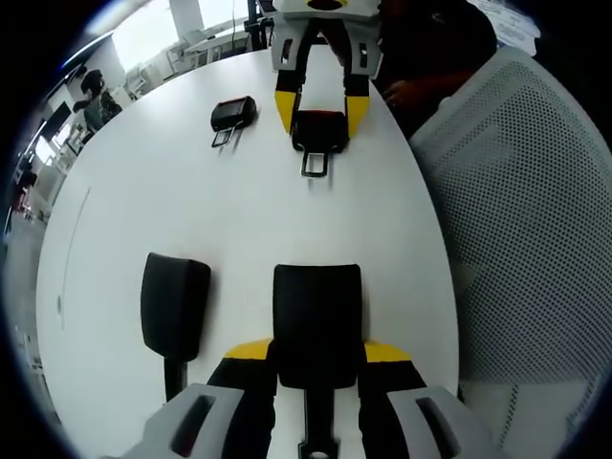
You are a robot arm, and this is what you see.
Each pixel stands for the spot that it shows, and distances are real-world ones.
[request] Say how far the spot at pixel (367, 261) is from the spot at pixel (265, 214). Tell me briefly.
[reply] Somewhere around 8.7 cm.
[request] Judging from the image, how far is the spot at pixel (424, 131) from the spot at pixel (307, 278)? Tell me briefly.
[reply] Straight line: 20.2 cm.
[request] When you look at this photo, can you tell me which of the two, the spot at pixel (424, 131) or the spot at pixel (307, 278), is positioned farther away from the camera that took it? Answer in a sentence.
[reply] The spot at pixel (424, 131) is deeper.
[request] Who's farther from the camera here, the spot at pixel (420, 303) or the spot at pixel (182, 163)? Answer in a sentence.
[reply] The spot at pixel (182, 163) is the farther one.
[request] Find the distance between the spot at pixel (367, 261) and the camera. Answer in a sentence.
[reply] I'd say 14.3 cm.
